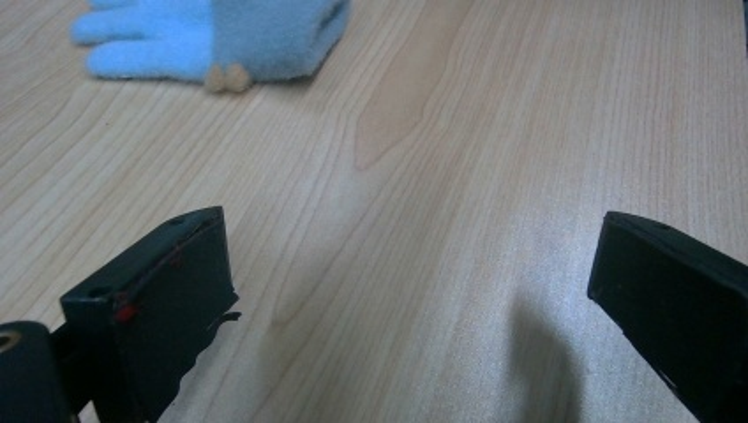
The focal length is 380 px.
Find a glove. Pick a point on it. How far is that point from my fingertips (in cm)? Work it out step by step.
Where the fingertips would meet: at (406, 237), depth ≈ 11.4 cm
Glove: at (219, 43), depth ≈ 15.8 cm
Forward = object depth − fingertip depth = 15.8 − 11.4 = 4.4 cm
Right of the fingertips ≈ -7.4 cm
Down from the fingertips ≈ -7.7 cm
Distance = √(forward² + right² + down²) = √(4.4² + (-7.4)² + (-7.7)²) = 11.6 cm
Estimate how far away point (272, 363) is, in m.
0.10
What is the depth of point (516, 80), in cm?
15.7
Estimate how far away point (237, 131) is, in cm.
14.8
